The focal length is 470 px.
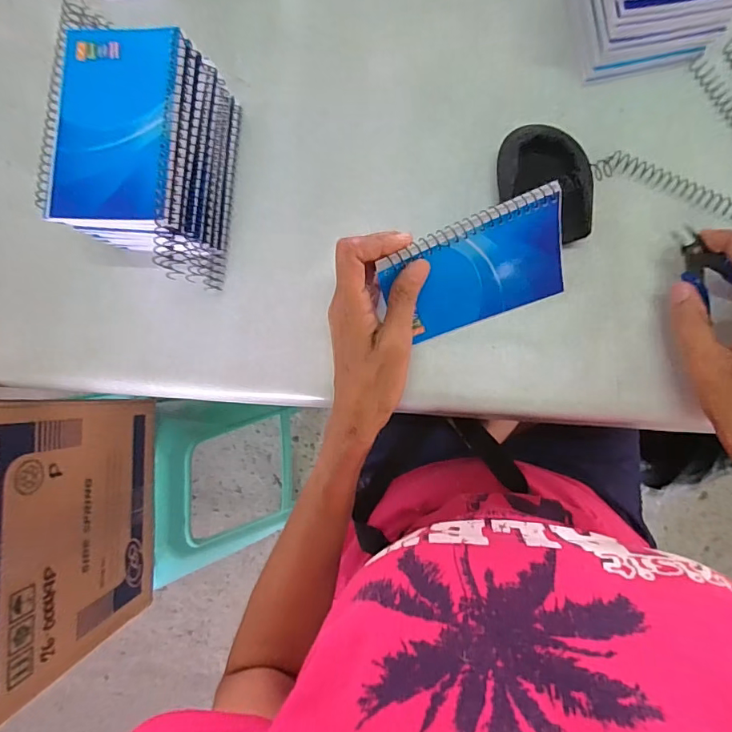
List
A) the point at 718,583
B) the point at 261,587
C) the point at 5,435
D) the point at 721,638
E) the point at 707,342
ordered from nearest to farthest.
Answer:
the point at 721,638 → the point at 718,583 → the point at 707,342 → the point at 261,587 → the point at 5,435

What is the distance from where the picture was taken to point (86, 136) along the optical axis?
0.31m

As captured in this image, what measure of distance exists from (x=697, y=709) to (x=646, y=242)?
29.7cm

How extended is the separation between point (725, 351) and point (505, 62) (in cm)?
26.9

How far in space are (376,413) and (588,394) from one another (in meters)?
0.16

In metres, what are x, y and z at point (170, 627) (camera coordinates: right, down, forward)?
(-0.467, 0.624, 1.125)

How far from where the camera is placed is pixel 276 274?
0.38 m

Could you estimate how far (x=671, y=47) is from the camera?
0.33 m

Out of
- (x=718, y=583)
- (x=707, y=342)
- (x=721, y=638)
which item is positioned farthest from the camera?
(x=707, y=342)

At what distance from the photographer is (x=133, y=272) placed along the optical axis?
386 mm

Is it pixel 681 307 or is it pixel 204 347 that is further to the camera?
pixel 204 347

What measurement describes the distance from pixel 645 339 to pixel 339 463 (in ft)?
0.80

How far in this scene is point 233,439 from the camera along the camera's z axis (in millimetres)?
1176

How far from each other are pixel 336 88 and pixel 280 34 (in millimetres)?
69

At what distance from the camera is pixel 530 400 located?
1.176 ft

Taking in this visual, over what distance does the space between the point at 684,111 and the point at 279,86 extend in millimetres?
317

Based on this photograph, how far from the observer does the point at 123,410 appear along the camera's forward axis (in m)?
0.57

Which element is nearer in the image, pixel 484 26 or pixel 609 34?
pixel 609 34

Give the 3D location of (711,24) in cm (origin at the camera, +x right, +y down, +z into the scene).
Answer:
(23.6, -23.3, 32.2)

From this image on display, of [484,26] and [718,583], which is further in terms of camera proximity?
[484,26]

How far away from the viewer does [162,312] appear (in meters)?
0.38

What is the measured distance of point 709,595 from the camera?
0.23 metres

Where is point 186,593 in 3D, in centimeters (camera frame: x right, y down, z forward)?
(-43.7, 55.3, 114.4)
